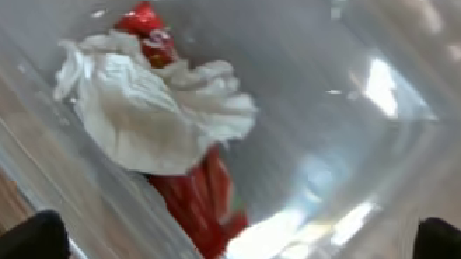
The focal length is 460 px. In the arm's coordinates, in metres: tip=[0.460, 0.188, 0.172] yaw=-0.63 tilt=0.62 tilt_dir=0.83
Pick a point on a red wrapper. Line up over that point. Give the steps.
Red wrapper: at (199, 207)
Where the gripper would land: (218, 183)
Error right in the picture ≈ -0.009 m
Error up in the picture ≈ -0.013 m
Picture right, in the arm's axes = (cos(yaw), sin(yaw)) = (cos(-0.63), sin(-0.63)) = (0.808, -0.589)
Picture up, in the arm's axes = (-sin(yaw), cos(yaw)) = (0.589, 0.808)
Move = error right · picture right + error up · picture up = -0.009 · (0.808, -0.589) + (-0.013) · (0.589, 0.808) = (-0.015, -0.005) m
Goal = tip + move = (0.460, 0.188) + (-0.015, -0.005) = (0.445, 0.183) m
Distance to move = √((-0.015)² + (-0.005)²) = 0.016 m
Lined up to begin with (within 0.02 m)? 0.016 < 0.02, so yes
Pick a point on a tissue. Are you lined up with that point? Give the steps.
Tissue: at (149, 108)
Where the gripper would land: (218, 183)
Error right in the picture ≈ -0.035 m
Error up in the picture ≈ 0.035 m
Picture right, in the arm's axes = (cos(yaw), sin(yaw)) = (cos(-0.63), sin(-0.63)) = (0.808, -0.589)
Picture up, in the arm's axes = (-sin(yaw), cos(yaw)) = (0.589, 0.808)
Move = error right · picture right + error up · picture up = -0.035 · (0.808, -0.589) + 0.035 · (0.589, 0.808) = (-0.008, 0.049) m
Goal = tip + move = (0.460, 0.188) + (-0.008, 0.049) = (0.452, 0.237) m
Distance to move = √((-0.008)² + 0.049²) = 0.050 m
Lined up (within 0.02 m)? 0.050 ≥ 0.02, so no
